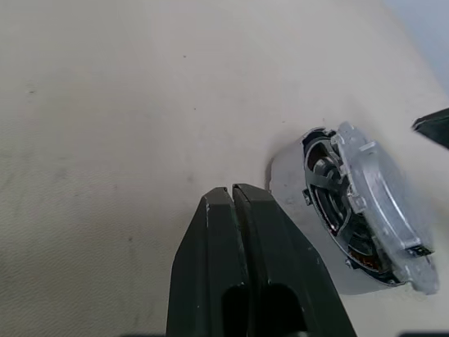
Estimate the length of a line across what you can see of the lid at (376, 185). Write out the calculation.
Physical size ≈ 7.7 cm
Edge pixels: (339, 127), (437, 279)
Size in pixels = √((437 − 339)² + (279 − 127)²) = 181 px
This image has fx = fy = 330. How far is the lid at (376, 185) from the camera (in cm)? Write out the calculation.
Depth = focal length × physical size / size in pixels = 330 × 7.7 / 181 = 14.0 cm
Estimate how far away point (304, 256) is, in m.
0.07
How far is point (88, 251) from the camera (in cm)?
10.6
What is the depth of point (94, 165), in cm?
12.1
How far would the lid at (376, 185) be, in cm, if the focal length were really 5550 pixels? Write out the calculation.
Depth = focal length × physical size / size in pixels = 5550 × 7.7 / 181 = 236.1 cm
